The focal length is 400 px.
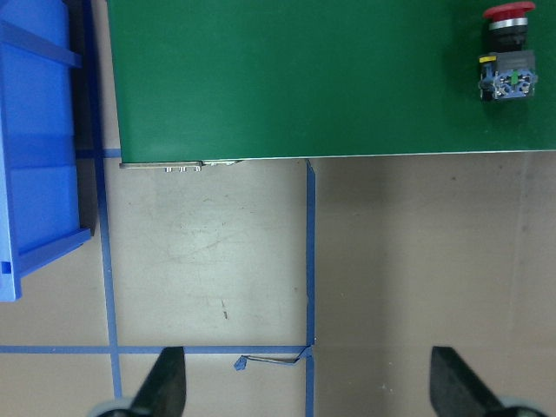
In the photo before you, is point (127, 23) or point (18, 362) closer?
point (127, 23)

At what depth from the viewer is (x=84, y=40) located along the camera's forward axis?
0.442 meters

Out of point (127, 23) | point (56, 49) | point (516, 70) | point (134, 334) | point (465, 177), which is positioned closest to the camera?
point (516, 70)

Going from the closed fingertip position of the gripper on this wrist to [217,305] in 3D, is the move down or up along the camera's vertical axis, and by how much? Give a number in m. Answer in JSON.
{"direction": "down", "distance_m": 0.061}

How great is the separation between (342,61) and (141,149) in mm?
209

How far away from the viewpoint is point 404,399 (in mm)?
504

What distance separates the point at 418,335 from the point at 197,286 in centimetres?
27.5

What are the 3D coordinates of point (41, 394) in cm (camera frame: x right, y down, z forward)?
(-31.0, 24.1, 51.5)

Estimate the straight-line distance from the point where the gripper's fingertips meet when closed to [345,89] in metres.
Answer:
0.279

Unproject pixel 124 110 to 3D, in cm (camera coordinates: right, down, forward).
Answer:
(-15.0, -9.2, 38.2)

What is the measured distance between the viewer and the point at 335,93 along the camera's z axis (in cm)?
37.8

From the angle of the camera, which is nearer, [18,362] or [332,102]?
[332,102]

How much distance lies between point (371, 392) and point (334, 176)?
0.276 metres

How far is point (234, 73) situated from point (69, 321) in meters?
0.367

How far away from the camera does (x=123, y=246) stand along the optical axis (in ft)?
1.579

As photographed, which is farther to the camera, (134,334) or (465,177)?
(134,334)

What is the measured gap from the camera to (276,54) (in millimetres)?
372

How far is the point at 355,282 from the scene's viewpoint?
0.482 metres

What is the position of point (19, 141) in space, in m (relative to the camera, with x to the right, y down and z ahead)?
(-0.236, -0.060, 0.360)

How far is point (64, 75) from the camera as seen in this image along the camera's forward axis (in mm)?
425

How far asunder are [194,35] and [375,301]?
0.353 m

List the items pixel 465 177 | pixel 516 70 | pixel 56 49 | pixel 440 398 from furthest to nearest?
1. pixel 465 177
2. pixel 56 49
3. pixel 516 70
4. pixel 440 398

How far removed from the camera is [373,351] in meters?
0.495

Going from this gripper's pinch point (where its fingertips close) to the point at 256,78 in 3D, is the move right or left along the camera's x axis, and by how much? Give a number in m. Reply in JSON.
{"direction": "left", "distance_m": 0.035}

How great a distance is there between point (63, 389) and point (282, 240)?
34.4cm

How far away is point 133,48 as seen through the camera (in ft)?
1.221

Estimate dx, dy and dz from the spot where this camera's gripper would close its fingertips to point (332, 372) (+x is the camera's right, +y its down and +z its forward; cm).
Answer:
(5.1, 14.7, 34.1)
